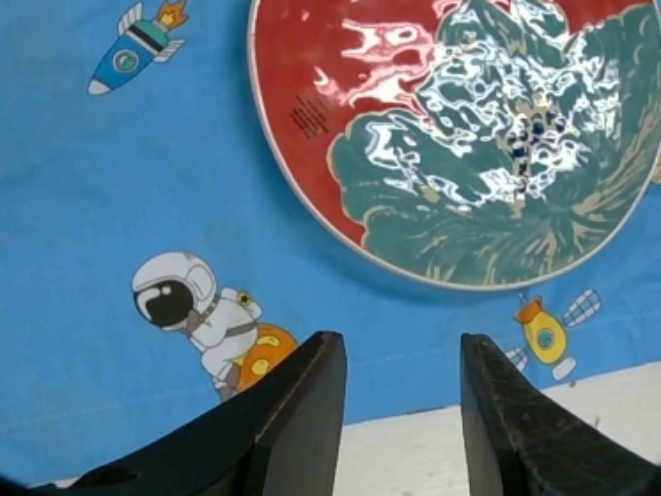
Q: how far is the plate at x=456, y=68 away from the gripper tips
Report lengths in inches. Reply in plain English.
A: roughly 9.1 in
